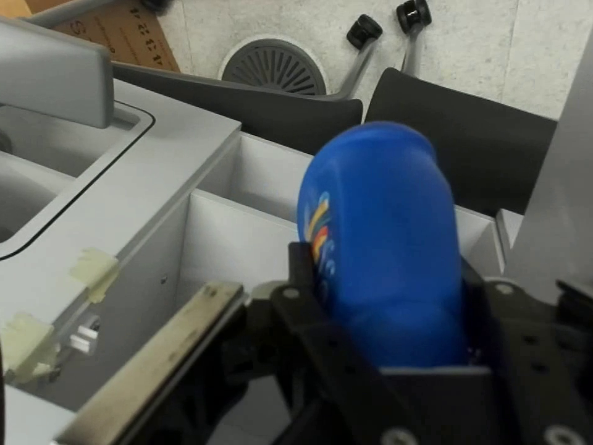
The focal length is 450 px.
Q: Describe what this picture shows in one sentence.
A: A black gripper holds a blue bottle above white open compartments, with a pale speckled floor and caster wheels in the background.
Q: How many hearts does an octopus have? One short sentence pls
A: An octopus has three hearts.
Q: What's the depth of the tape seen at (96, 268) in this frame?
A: Around 9.6 inches.
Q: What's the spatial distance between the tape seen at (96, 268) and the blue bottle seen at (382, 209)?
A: approx 6.8 inches
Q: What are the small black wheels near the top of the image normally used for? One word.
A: rolling
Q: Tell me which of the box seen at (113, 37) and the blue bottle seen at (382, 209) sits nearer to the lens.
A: The nearer one is the blue bottle.
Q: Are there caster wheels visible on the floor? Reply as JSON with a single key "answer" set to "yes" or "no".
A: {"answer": "yes"}
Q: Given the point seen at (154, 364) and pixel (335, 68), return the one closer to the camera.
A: the point seen at (154, 364)
